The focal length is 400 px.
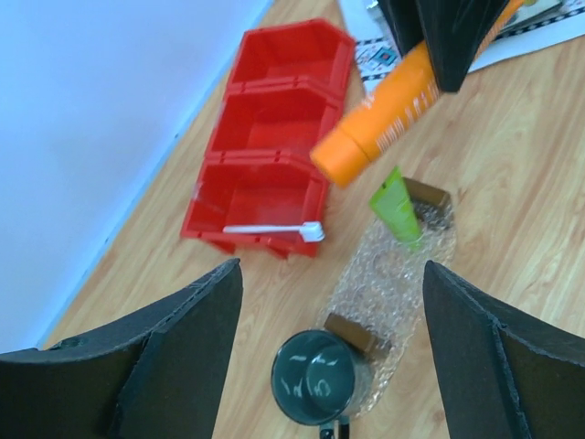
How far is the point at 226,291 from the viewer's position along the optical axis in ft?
0.426

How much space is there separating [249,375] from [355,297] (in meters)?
0.177

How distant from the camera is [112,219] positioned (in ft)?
2.428

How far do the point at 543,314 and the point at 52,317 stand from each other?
2.469ft

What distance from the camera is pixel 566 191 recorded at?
0.432 metres

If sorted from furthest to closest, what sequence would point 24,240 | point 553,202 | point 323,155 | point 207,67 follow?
1. point 207,67
2. point 24,240
3. point 553,202
4. point 323,155

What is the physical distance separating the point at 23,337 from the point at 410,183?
0.679 metres

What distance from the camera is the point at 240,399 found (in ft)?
1.673

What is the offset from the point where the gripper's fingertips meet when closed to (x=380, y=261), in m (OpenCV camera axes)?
(0.093, 0.032, 0.325)

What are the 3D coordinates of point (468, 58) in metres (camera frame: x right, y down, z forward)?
(0.093, -0.085, 0.201)

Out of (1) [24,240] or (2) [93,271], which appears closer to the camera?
(1) [24,240]

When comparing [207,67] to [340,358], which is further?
[207,67]

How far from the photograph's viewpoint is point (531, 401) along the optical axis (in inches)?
2.57

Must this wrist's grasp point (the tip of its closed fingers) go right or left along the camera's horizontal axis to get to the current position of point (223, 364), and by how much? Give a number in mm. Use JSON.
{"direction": "left", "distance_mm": 37}

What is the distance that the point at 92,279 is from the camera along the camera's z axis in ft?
2.320

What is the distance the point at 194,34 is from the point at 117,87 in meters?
0.171

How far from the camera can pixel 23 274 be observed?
2.177 feet

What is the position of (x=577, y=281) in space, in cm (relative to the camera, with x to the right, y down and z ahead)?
(30.8, 6.7, 39.4)

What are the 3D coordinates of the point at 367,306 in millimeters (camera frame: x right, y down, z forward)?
(89, 103, 457)

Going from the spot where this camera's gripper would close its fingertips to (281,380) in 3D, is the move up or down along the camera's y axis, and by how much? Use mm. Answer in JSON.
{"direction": "down", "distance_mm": 149}

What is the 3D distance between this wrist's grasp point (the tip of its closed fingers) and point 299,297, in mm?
390

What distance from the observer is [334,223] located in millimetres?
548

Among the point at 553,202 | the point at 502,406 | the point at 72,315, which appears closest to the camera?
the point at 502,406

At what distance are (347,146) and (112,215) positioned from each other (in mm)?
633

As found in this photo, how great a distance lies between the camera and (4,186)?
1.965 feet

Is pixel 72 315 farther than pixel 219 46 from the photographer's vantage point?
No

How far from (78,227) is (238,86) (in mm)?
360
